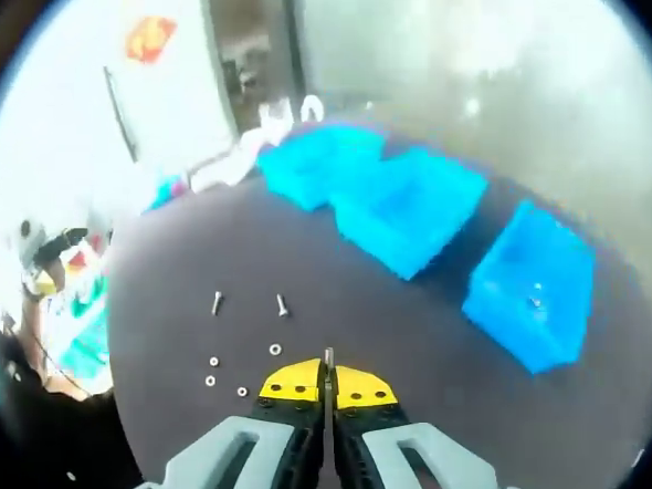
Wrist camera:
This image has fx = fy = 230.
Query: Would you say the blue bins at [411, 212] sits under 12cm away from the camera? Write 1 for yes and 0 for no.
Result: 0
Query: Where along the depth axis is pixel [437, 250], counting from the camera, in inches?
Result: 8.4in
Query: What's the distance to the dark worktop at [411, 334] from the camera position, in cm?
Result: 17.8cm
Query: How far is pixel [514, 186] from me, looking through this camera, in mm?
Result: 312mm
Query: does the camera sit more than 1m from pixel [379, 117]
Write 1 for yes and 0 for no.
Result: 0
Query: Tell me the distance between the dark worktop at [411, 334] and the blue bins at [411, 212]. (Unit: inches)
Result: 6.3in
